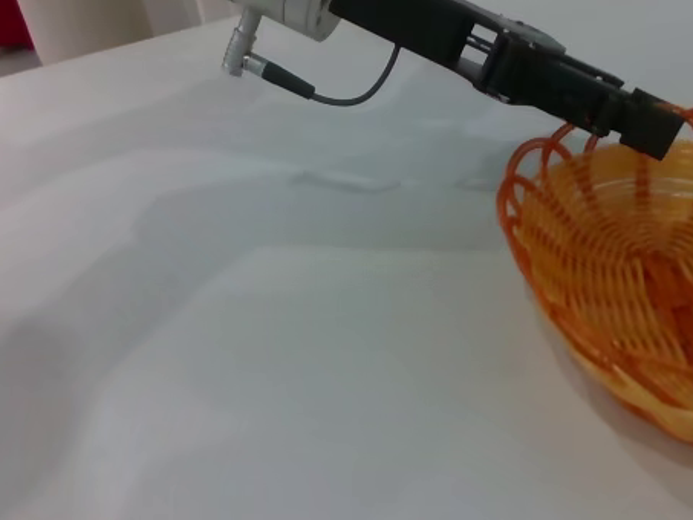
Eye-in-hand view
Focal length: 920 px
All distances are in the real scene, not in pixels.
Question: For the log: distance between the spot at (585, 54) and the spot at (568, 422)?
Answer: about 318 millimetres

Question: Which object lies further away from the lens, the spot at (22, 55) or the spot at (585, 54)?
Answer: the spot at (22, 55)

Question: Give me the range from the camera to the spot at (78, 470).
Answer: about 339 millimetres

Question: Estimate depth: the spot at (95, 0).
Answer: about 2049 millimetres

Question: How far away does the spot at (112, 29) sit from the point where this was shot?
Answer: about 2094 millimetres

Question: dist the spot at (450, 373) to the spot at (95, 0)?
Answer: about 1898 millimetres

